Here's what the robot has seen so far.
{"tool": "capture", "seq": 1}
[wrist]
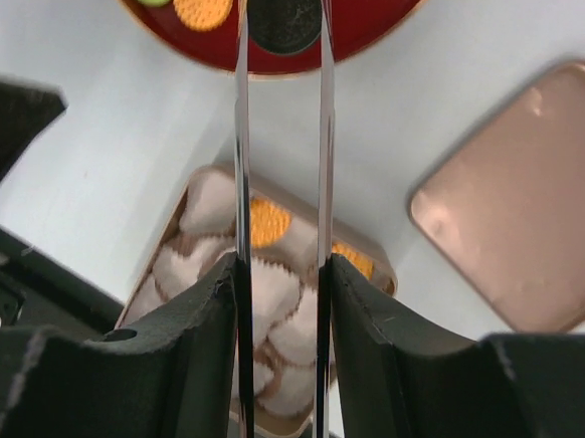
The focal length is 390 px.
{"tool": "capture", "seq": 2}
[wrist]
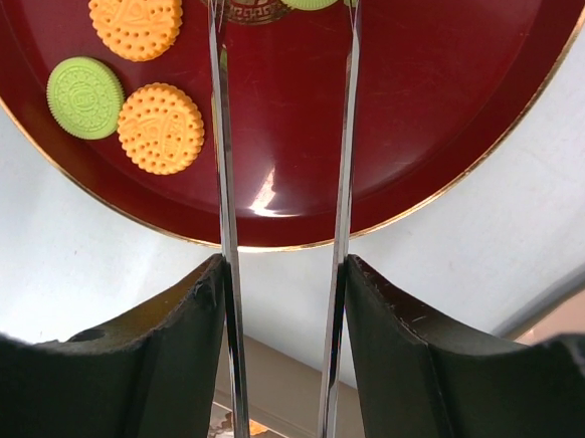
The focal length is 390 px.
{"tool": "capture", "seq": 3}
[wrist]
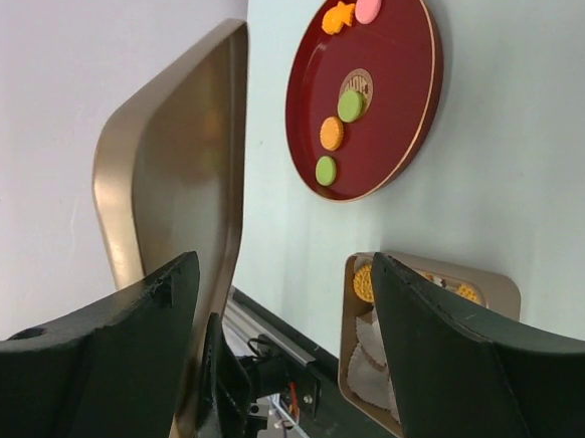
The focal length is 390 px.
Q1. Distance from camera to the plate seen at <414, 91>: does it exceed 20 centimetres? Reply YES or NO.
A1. YES

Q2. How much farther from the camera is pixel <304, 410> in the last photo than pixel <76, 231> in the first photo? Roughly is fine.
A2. 28 centimetres

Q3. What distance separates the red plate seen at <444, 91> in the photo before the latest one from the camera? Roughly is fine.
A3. about 20 centimetres

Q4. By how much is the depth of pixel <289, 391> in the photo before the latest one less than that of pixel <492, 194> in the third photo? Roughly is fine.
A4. 14 centimetres

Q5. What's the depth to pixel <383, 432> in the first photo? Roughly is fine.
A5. about 7 centimetres

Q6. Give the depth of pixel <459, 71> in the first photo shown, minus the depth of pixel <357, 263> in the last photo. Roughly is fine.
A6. -17 centimetres

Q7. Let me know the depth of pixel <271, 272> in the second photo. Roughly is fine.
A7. about 25 centimetres

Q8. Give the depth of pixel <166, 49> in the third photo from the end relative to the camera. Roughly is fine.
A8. about 33 centimetres

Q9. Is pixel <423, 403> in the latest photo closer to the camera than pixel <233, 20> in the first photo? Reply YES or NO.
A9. YES

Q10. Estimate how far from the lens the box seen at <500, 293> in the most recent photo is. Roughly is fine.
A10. about 35 centimetres

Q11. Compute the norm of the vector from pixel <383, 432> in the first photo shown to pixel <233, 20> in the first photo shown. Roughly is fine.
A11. about 32 centimetres

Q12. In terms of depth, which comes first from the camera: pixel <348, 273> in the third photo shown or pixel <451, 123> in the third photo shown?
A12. pixel <451, 123> in the third photo shown

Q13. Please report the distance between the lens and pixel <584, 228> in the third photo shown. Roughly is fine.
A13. about 32 centimetres

